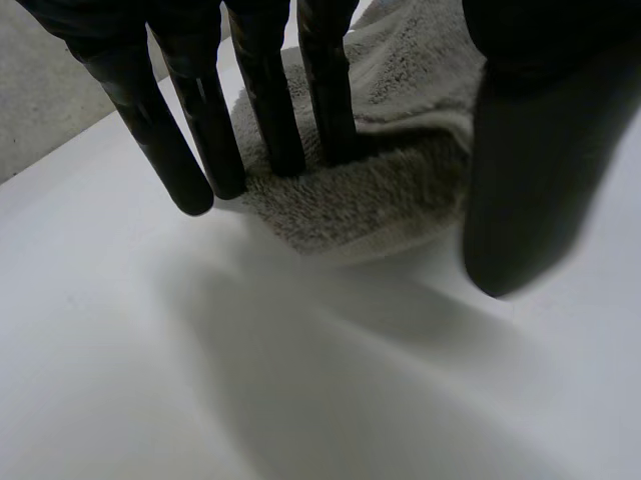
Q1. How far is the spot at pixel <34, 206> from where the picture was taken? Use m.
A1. 0.416 metres

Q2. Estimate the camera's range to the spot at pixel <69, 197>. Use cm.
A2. 40.1 centimetres

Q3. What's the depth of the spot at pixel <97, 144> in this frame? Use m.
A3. 0.478 metres

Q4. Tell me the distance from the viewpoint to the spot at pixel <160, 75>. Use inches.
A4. 22.6 inches

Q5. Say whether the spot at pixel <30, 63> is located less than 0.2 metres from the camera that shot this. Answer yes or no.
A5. No

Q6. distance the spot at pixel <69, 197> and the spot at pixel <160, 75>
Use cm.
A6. 26.6 centimetres

